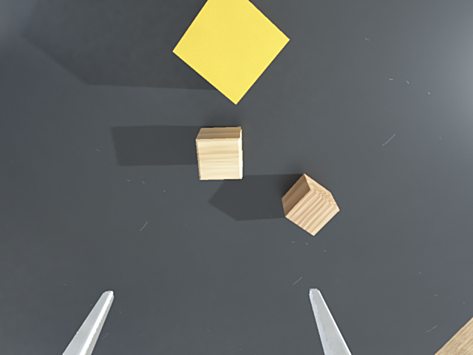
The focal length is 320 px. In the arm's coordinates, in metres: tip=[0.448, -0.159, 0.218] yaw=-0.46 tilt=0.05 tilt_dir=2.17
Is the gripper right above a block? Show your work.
Block: at (219, 153)
Spot straight below the gripper: (229, 165)
Offset right in the image ≈ -0.004 m
Offset up in the image ≈ 0.022 m
Image right, in the arm's axes = (cos(yaw), sin(yaw)) = (cos(-0.46), sin(-0.46)) = (0.896, -0.444)
Image up, in the arm's axes = (-sin(yaw), cos(yaw)) = (0.444, 0.896)
Move = offset right * image right + offset up * image up = -0.004 * (0.896, -0.444) + 0.022 * (0.444, 0.896) = (0.006, 0.021) m
New position = tip + move = (0.448, -0.159) + (0.006, 0.021) = (0.454, -0.138) m
Distance to move = sqrt(0.006^2 + 0.021^2) = 0.022 m
Lined up (within 0.02 m)? 0.022 >= 0.02, so no
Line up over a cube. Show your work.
Cube: at (309, 205)
Spot straight below the gripper: (229, 165)
Offset right in the image ≈ 0.062 m
Offset up in the image ≈ -0.019 m
Image right, in the arm's axes = (cos(yaw), sin(yaw)) = (cos(-0.46), sin(-0.46)) = (0.896, -0.444)
Image up, in the arm's axes = (-sin(yaw), cos(yaw)) = (0.444, 0.896)
Move = offset right * image right + offset up * image up = 0.062 * (0.896, -0.444) + (-0.019) * (0.444, 0.896) = (0.047, -0.045) m
New position = tip + move = (0.448, -0.159) + (0.047, -0.045) = (0.495, -0.204) m
Distance to move = sqrt(0.047^2 + (-0.045)^2) = 0.065 m
Lined up to begin with (within 0.02 m)? 0.065 >= 0.02, so no
